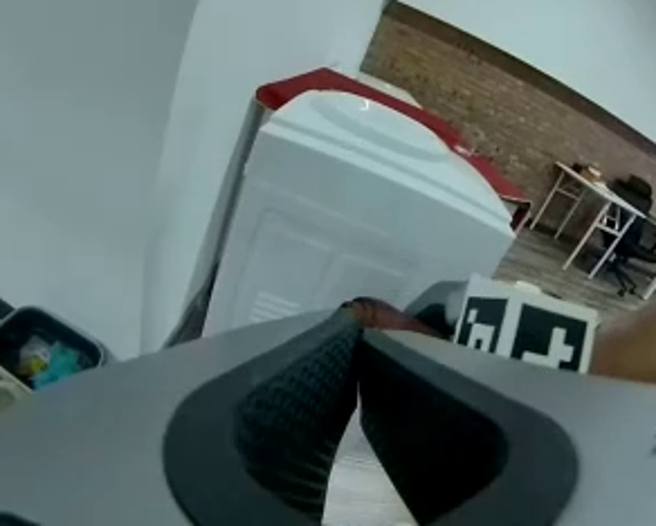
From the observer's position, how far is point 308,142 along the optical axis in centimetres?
29.2

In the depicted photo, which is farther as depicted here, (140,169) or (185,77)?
(140,169)

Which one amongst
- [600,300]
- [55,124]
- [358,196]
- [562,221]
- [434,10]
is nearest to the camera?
[358,196]

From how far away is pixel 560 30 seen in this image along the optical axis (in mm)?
1932

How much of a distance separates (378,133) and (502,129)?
9.513ft

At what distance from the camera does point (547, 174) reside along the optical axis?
2761mm

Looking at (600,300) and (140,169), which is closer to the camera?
(140,169)

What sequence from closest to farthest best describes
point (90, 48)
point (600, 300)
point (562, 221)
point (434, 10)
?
point (90, 48)
point (434, 10)
point (600, 300)
point (562, 221)

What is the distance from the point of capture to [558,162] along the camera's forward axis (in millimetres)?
2677

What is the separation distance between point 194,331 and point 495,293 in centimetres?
103.8

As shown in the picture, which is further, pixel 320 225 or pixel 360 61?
pixel 360 61

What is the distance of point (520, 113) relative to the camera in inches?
98.07

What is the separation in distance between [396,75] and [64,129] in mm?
2671

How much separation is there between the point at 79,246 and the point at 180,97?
0.360 m

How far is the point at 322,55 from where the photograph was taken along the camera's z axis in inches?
56.95

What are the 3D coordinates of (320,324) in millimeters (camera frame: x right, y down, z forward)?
(-2, 19, 107)

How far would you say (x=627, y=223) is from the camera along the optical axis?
2508 mm

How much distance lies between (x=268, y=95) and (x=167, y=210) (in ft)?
1.293

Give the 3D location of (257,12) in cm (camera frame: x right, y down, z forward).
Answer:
(-14.0, -44.3, 49.9)

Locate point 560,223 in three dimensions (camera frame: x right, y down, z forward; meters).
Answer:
(2.327, -0.285, 2.983)

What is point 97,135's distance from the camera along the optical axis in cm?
43.9

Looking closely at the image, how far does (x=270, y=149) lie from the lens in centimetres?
28.9

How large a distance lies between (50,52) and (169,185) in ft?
0.933
